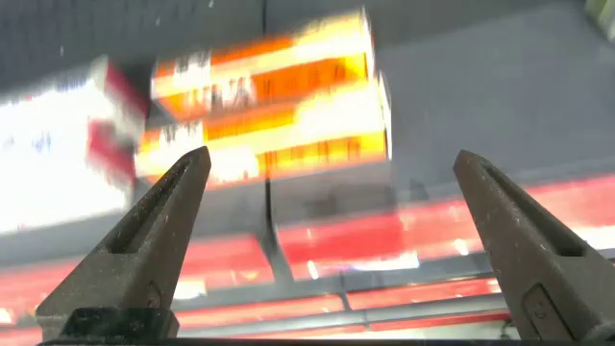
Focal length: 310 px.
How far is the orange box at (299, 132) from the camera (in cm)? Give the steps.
Physical span ≈ 18.9 cm
Edge pixels: (136, 162), (389, 117)
Span in pixels = √((389 - 136)² + (162 - 117)²) = 257 px
Depth = focal length × physical span / span in pixels = 310 × 18.9 / 257 = 22.8 cm
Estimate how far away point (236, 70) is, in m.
0.264
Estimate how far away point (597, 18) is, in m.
0.243
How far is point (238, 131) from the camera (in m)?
0.223
